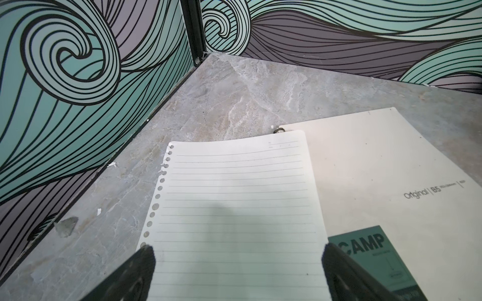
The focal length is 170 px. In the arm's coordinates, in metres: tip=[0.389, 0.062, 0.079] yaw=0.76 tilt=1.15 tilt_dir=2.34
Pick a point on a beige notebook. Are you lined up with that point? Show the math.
Beige notebook: pixel (378, 161)
Spot straight below the gripper: (240, 267)
Gap right in the image: about 0.170 m
Gap up in the image: about 0.101 m
Image right, in the arm's axes = (cos(yaw), sin(yaw)) = (cos(0.76), sin(0.76)) = (0.725, 0.689)
Image up, in the arm's axes = (-sin(yaw), cos(yaw)) = (-0.689, 0.725)
Move = gap right * image right + gap up * image up = 0.170 * (0.725, 0.689) + 0.101 * (-0.689, 0.725) = (0.054, 0.190) m
Target = tip + move = (0.389, 0.062) + (0.054, 0.190) = (0.443, 0.252) m
Distance to move = sqrt(0.054^2 + 0.190^2) = 0.198 m
Lined up (within 0.02 m)? 0.198 >= 0.02, so no
